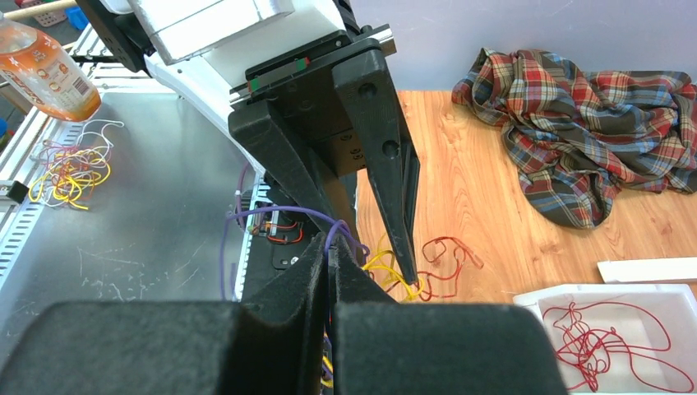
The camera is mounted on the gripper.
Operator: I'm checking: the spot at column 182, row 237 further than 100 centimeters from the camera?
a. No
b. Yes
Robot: a
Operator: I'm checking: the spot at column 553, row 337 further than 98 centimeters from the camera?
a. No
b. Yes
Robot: a
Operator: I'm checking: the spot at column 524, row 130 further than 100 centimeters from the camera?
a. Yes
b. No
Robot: b
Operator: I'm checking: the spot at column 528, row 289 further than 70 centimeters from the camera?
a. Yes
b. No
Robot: b
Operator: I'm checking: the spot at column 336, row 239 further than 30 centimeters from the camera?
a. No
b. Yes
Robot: a
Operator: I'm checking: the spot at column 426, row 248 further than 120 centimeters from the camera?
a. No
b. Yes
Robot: a
